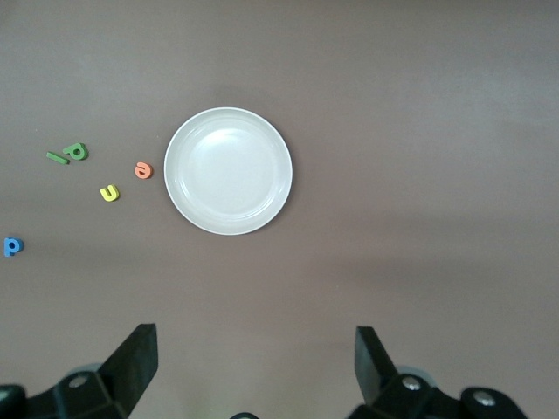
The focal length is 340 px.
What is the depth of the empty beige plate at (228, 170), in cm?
52.6
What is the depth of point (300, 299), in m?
0.59
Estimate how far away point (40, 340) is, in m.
0.61
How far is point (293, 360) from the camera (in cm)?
61.8
